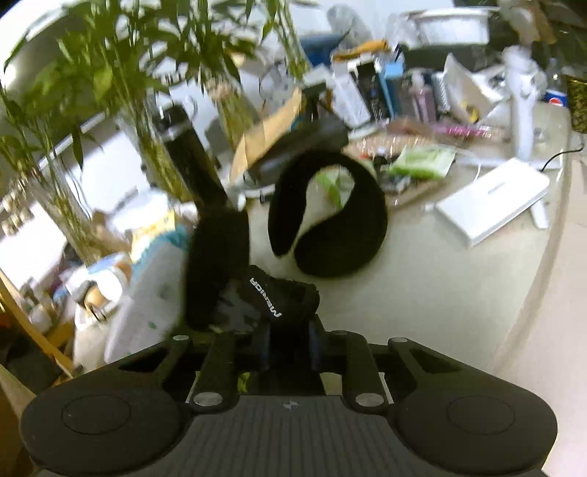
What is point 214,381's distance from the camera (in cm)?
6.0

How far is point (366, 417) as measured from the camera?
1.88 inches

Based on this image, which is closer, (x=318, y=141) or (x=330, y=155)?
(x=330, y=155)

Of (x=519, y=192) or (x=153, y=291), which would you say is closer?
(x=153, y=291)

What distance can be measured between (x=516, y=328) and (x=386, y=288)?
0.141 m

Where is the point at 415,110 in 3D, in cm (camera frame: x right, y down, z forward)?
(28.0, -32.3, 50.6)

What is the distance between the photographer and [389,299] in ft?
0.847

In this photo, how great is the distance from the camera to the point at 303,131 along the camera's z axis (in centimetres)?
49.1

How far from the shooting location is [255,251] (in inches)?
15.93

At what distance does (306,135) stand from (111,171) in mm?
881

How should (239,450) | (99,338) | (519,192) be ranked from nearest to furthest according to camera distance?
1. (239,450)
2. (519,192)
3. (99,338)

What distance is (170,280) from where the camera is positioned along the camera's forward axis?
0.231 metres

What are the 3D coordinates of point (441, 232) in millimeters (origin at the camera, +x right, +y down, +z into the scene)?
(182, -28, 294)

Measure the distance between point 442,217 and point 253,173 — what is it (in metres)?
0.334

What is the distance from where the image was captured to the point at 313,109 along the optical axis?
0.620 metres

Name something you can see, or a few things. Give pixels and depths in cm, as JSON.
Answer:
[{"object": "white flat box", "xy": [492, 202], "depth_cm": 25.5}]

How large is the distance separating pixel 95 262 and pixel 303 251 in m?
0.501

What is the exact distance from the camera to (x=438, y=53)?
0.457 m
